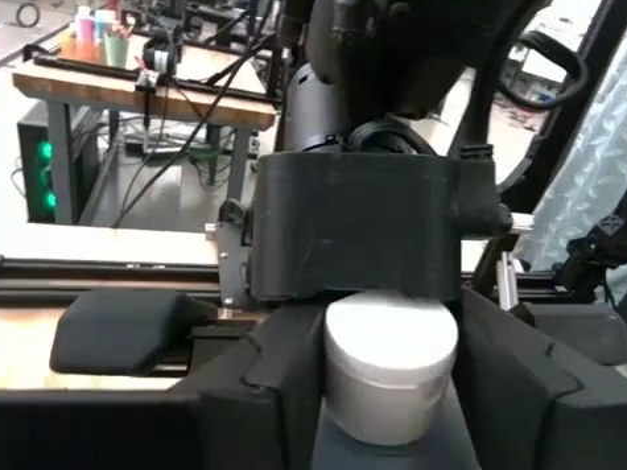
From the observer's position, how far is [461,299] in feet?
0.302

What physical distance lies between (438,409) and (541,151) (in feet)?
1.947

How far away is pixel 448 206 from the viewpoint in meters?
0.094

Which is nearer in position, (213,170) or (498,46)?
(498,46)

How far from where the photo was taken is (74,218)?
1.624 m

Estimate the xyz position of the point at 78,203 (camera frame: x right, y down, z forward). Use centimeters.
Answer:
(-87.0, -11.5, 165.8)

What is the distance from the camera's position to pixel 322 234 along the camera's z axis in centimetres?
9.5

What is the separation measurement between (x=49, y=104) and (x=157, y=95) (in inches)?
12.47

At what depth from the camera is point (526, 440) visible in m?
0.062

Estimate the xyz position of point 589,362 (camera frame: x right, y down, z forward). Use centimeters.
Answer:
(4.3, 2.0, 6.3)

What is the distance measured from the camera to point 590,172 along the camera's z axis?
217.8cm

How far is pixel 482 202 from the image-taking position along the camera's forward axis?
97 mm

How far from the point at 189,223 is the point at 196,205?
0.187 m

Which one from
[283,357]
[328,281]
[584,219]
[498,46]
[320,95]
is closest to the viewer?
[283,357]

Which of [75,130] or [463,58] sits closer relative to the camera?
[463,58]

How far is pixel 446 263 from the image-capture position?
9.1 centimetres

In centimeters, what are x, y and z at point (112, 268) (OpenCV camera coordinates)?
(-25.9, 4.4, 57.5)

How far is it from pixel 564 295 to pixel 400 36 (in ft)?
2.598

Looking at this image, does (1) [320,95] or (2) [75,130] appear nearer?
(1) [320,95]

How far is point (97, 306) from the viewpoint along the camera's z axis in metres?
0.142

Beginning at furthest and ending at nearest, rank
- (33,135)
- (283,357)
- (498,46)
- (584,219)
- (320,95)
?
1. (584,219)
2. (33,135)
3. (320,95)
4. (498,46)
5. (283,357)

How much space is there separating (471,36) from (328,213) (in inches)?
2.99

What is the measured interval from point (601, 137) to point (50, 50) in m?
2.479
